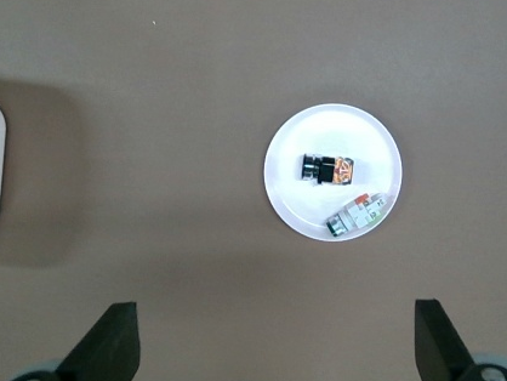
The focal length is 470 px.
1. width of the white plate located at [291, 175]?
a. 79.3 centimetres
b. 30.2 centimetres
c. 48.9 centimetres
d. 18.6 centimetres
d
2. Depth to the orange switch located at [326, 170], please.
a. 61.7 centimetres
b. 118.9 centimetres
a
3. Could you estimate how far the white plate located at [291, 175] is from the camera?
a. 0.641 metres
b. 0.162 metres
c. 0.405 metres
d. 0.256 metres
a
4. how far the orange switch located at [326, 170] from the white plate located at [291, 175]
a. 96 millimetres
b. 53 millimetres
b
